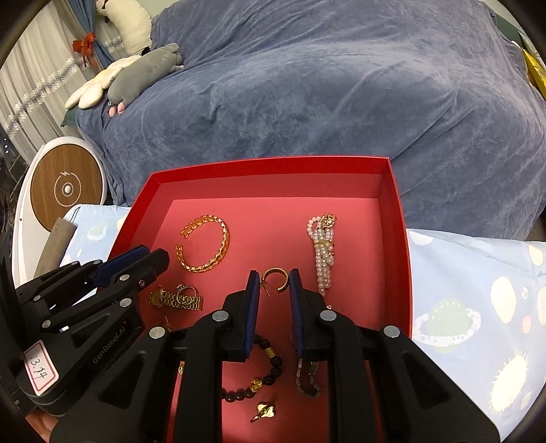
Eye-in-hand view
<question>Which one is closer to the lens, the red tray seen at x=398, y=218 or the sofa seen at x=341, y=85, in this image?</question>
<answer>red tray</answer>
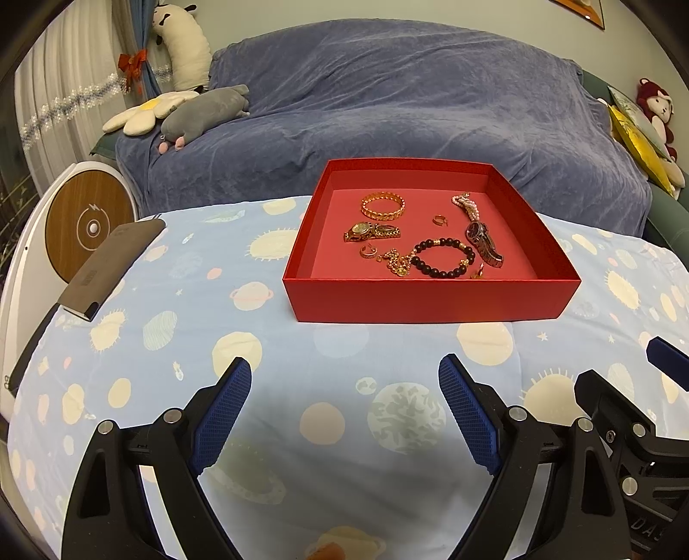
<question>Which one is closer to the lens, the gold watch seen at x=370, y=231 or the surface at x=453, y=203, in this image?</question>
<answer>gold watch seen at x=370, y=231</answer>
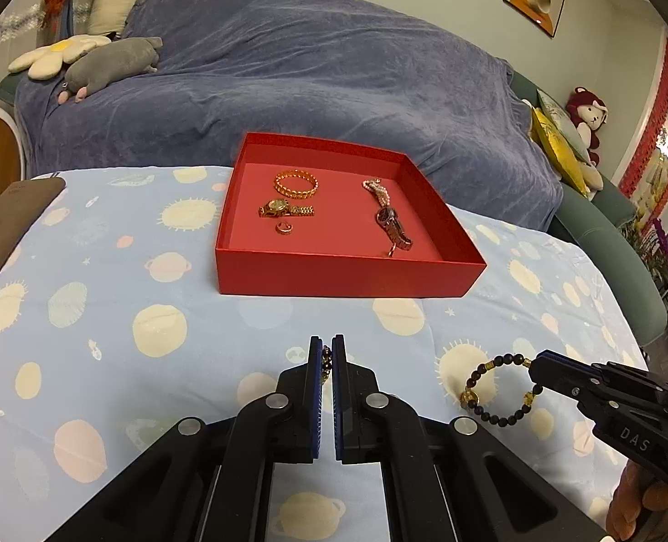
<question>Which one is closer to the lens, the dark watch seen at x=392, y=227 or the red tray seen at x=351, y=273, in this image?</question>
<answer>red tray</answer>
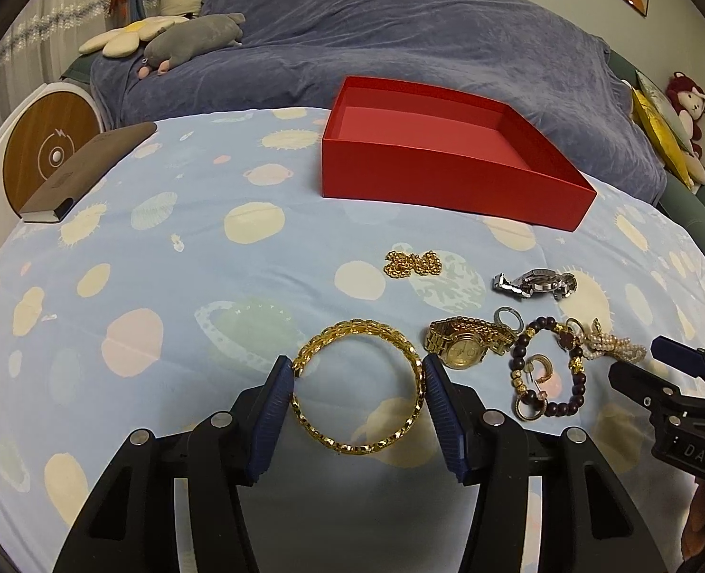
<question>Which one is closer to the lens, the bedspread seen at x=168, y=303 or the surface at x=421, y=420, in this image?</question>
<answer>surface at x=421, y=420</answer>
